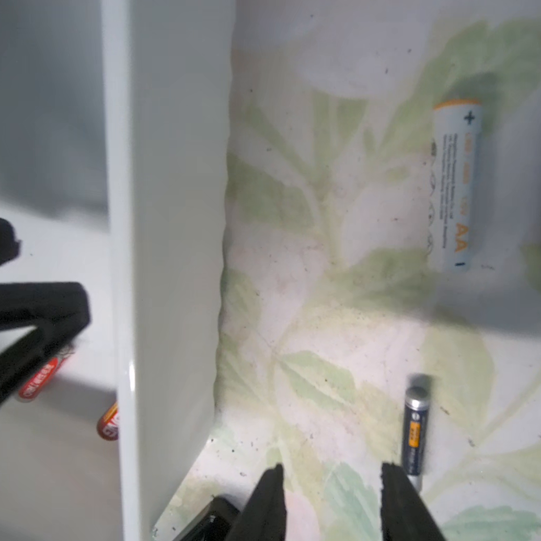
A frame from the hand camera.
Relative to my fingers, the dark blue battery at column 414, row 432 is on my right.
The gripper's remaining advance to be level with the dark blue battery at column 414, row 432 is 35mm.
